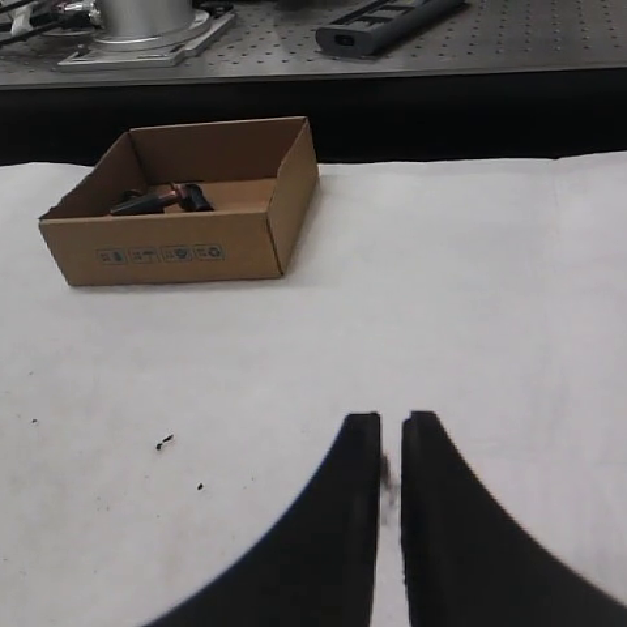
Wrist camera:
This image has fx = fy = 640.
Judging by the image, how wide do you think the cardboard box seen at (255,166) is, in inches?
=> about 6.7in
